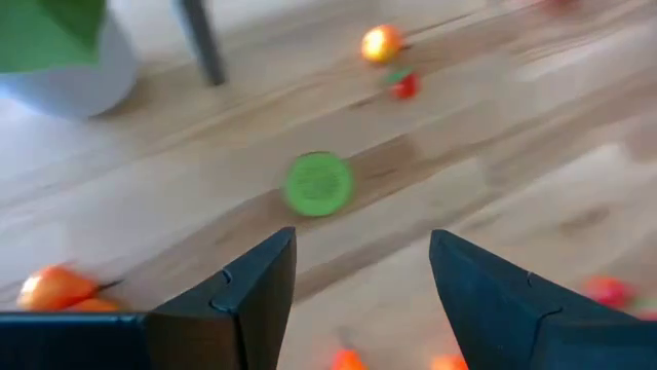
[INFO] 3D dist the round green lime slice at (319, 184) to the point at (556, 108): 25.8cm
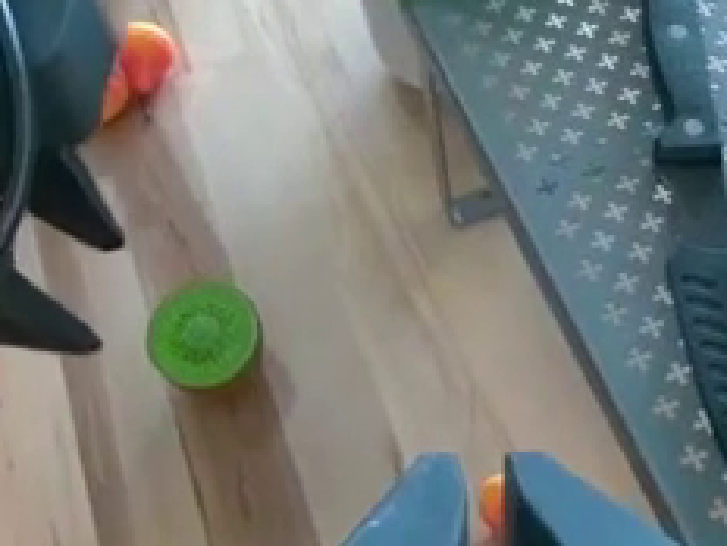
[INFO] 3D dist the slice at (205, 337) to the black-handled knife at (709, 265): 21.9cm
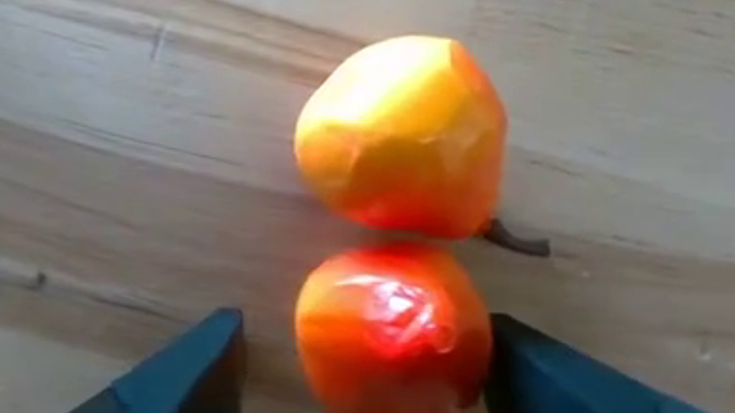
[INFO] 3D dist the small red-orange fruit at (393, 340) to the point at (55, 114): 6.6cm
